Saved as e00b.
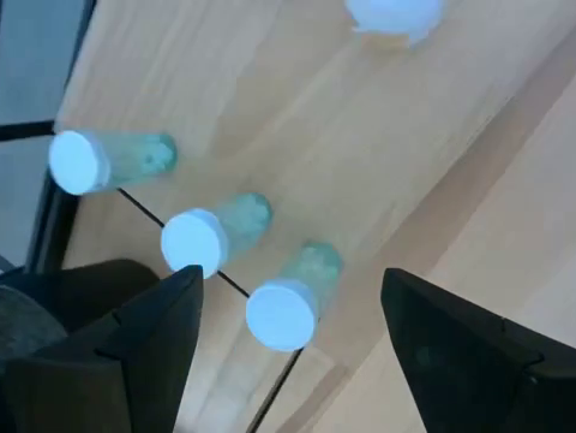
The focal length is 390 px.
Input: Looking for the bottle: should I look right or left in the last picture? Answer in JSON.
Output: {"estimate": "left"}
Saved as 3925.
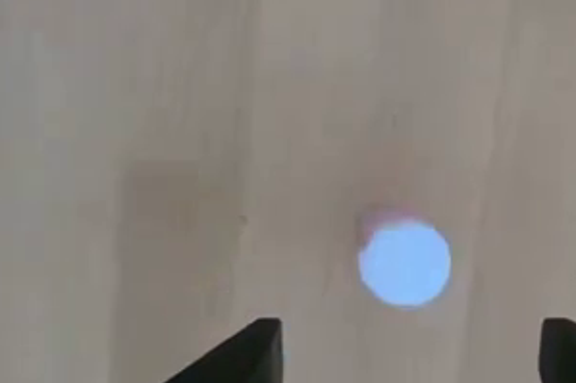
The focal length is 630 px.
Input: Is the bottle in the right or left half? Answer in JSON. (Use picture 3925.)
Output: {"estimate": "right"}
